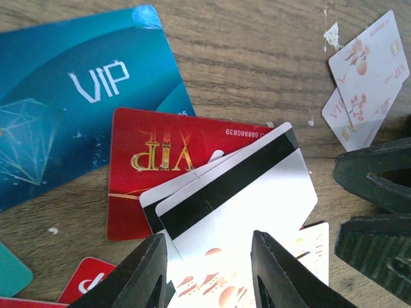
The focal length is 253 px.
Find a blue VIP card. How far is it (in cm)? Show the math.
Position in the image: (78, 96)
Endpoints: (45, 24), (99, 166)
Size in the image = √((99 - 45)² + (166 - 24)²) = 152 px
Physical size ≈ 5.4 cm
Depth = focal length × physical size / size in the image = 253 × 5.4 / 152 = 9.0 cm
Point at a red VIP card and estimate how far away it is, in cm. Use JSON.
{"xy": [148, 161], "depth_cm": 10.6}
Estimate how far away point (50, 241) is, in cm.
9.2
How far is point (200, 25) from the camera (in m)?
0.116
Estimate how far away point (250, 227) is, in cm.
13.1
